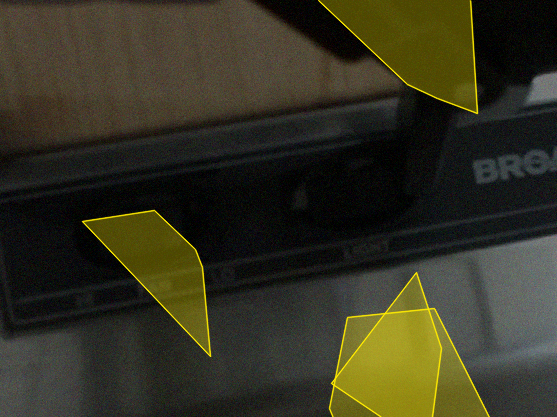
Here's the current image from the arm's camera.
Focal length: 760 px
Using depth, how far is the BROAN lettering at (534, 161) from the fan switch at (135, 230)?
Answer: 8.9 centimetres
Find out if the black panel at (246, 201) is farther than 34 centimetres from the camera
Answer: nope
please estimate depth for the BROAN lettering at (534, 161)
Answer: 16.8 centimetres
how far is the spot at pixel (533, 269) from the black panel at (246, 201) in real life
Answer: 6.6 centimetres
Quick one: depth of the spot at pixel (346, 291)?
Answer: 16.5 centimetres
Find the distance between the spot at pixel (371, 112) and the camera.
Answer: 16.8 centimetres
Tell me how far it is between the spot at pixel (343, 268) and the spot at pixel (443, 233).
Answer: 2.4 centimetres
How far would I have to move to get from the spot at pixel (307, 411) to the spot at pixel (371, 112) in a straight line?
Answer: 6.7 centimetres
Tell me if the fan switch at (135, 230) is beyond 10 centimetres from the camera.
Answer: yep
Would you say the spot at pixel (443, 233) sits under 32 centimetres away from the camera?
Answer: yep
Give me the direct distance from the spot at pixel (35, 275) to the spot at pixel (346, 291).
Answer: 6.6 centimetres
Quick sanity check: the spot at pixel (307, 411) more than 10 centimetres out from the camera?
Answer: yep
